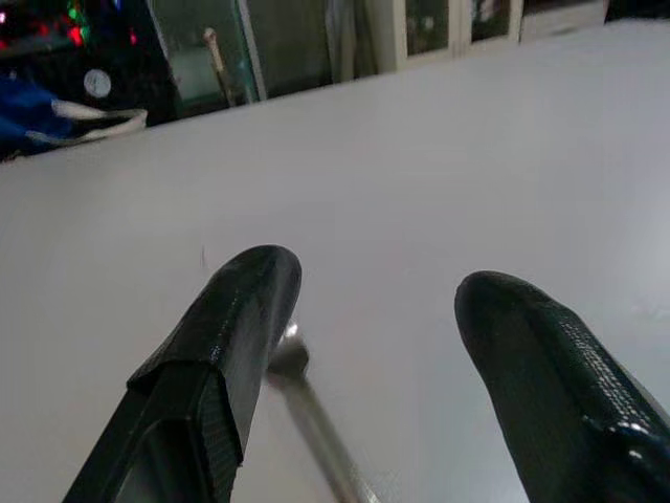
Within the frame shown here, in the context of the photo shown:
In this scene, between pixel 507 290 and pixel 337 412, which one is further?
pixel 337 412

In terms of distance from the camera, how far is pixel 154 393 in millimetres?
60

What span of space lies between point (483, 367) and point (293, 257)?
5.2 centimetres

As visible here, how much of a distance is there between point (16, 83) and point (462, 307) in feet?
2.965

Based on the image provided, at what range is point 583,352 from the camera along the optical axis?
2.57 inches

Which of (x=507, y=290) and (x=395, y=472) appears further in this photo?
(x=395, y=472)

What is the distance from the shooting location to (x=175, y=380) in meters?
0.061

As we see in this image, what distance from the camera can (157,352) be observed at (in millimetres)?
72

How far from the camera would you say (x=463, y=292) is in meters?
0.105

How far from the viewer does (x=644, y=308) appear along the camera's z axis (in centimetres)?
19.4

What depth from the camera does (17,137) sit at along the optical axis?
2.279ft

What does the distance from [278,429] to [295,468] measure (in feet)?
0.061

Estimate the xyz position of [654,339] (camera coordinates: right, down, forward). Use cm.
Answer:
(13.2, 3.7, 17.9)

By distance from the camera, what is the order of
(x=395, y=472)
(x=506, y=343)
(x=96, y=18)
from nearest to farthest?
(x=506, y=343)
(x=395, y=472)
(x=96, y=18)

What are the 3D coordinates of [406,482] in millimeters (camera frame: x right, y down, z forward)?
(22, 77, 142)

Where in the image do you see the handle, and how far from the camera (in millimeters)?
[313, 429], 166 millimeters

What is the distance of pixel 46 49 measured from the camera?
820mm

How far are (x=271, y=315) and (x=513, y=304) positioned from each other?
4.8cm
